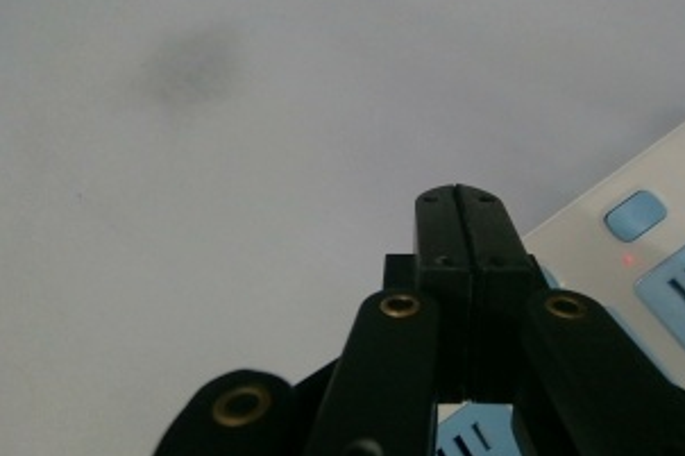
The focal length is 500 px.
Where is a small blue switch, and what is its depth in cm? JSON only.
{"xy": [638, 212], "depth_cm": 15.5}
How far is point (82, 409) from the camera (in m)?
0.200
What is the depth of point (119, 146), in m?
0.252
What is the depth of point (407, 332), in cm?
6.5
